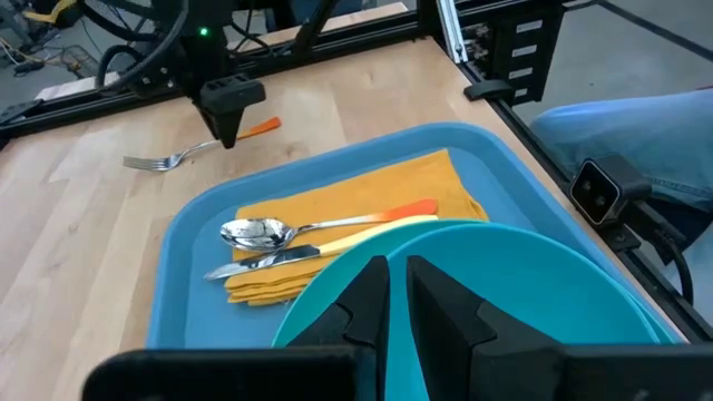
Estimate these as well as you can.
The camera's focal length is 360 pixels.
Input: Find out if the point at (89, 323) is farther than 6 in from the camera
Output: Yes.
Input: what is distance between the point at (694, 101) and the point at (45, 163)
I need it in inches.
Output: 41.9 in.
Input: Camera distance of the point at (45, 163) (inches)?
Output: 20.2 in.
